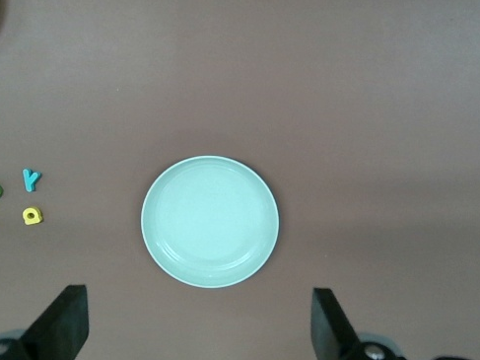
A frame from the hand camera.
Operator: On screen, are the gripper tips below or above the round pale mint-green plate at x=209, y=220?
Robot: The gripper tips appear below the round pale mint-green plate at x=209, y=220 in the image.
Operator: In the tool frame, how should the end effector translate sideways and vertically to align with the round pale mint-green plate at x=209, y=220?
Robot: Move the gripper 13 mm to the left and 80 mm down.
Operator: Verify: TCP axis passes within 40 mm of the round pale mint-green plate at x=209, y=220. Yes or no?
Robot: No.
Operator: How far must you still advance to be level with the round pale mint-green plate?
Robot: The round pale mint-green plate is 396 mm ahead.
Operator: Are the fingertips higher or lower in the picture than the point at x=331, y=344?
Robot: The fingertips are higher in the picture.
